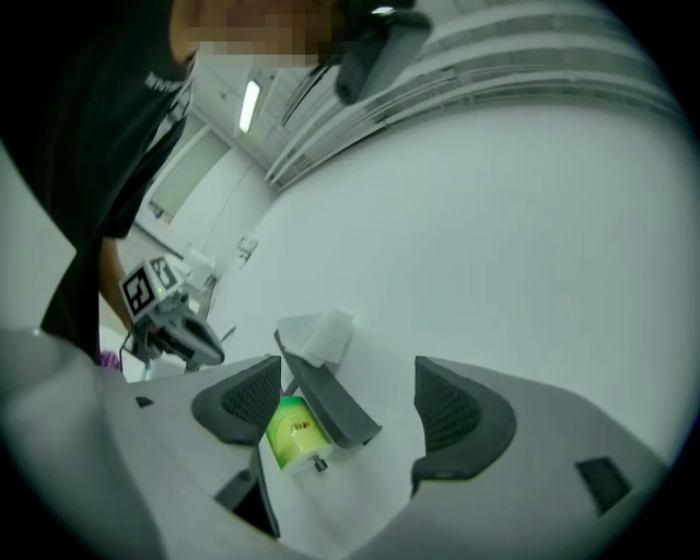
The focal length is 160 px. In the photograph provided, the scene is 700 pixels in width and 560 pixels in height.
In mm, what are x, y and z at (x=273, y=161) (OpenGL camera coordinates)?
(-1616, 2514, -2963)

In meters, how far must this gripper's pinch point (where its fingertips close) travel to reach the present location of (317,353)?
0.201

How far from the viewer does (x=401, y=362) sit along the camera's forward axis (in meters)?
0.246

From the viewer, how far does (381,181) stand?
1.974 ft

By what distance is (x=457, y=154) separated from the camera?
392 millimetres

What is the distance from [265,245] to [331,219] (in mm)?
921

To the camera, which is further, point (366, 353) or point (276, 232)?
point (276, 232)

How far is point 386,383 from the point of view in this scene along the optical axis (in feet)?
0.798

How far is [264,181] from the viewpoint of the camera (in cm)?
332.3

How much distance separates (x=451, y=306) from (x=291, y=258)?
27.81 inches

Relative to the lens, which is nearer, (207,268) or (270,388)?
(270,388)

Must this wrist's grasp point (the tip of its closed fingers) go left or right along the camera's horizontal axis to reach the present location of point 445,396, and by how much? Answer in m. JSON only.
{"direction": "right", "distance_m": 0.047}

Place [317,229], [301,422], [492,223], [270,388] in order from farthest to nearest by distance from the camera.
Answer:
[317,229] > [492,223] > [301,422] > [270,388]

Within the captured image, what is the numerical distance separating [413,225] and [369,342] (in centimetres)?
28.5

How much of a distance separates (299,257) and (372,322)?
50.8 cm

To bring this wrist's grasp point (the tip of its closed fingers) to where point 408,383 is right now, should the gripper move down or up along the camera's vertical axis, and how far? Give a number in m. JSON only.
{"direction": "down", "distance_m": 0.112}

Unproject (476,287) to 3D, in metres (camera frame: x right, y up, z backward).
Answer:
(0.204, -0.016, -0.225)

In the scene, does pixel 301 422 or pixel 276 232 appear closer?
pixel 301 422

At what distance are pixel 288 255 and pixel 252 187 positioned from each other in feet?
11.828

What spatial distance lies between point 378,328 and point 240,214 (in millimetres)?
4105

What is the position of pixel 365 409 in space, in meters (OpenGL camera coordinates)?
(0.029, -0.226, -0.236)

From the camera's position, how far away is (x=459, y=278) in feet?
0.817

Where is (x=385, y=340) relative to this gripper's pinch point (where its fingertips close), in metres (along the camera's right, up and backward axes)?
(0.074, -0.062, -0.177)

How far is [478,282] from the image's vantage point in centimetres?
22.5

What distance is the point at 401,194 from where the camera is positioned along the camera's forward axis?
46.6cm

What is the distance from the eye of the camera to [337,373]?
310 mm

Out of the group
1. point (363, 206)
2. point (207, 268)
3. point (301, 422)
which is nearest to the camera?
point (301, 422)
